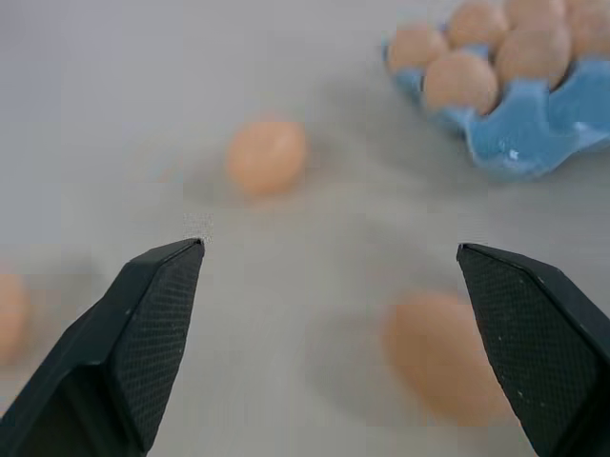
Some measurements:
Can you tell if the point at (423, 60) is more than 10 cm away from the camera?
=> yes
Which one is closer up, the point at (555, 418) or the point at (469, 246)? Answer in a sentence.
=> Of the point at (555, 418) and the point at (469, 246), the camera is closer to the point at (555, 418).
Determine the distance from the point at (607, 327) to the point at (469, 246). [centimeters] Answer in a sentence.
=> A string stretched from the point at (607, 327) to the point at (469, 246) would measure 4.3 cm.
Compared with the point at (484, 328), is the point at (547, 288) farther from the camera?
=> no
